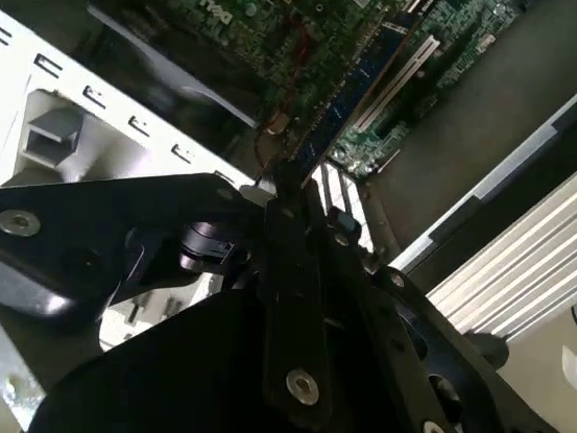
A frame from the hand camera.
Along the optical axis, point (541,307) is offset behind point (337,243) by thirty-four centimetres.
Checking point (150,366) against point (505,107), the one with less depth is point (150,366).
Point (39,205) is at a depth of seven centimetres.
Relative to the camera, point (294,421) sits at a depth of six centimetres.
